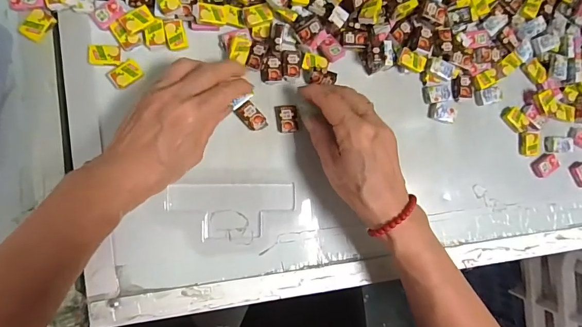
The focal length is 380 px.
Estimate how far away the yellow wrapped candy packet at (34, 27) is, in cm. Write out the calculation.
Edge pixels: (48, 10), (25, 37)
Physical size ≈ 3.0 cm
Apparent size = √((48 − 25)² + (37 − 10)²) = 35 px
Distance from the camera = focal length × physical size ÷ apparent size = 380 × 3.0 ÷ 35 = 32.6 cm
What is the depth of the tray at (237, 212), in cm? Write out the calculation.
Edge pixels: (164, 209), (294, 207)
Physical size ≈ 12.1 cm
Apparent size = √((294 − 164)² + (209 − 207)²) = 130 px
Distance from the camera = focal length × physical size ÷ apparent size = 380 × 12.1 ÷ 130 = 35.4 cm
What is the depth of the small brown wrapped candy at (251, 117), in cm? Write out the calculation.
Edge pixels: (241, 105), (262, 129)
Physical size ≈ 3.0 cm
Apparent size = √((262 − 241)² + (129 − 105)²) = 32 px
Distance from the camera = focal length × physical size ÷ apparent size = 380 × 3.0 ÷ 32 = 35.6 cm
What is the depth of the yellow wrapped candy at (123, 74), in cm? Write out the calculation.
Edge pixels: (112, 83), (139, 65)
Physical size ≈ 2.8 cm
Apparent size = √((139 − 112)² + (83 − 65)²) = 32 px
Distance from the camera = focal length × physical size ÷ apparent size = 380 × 2.8 ÷ 32 = 33.2 cm
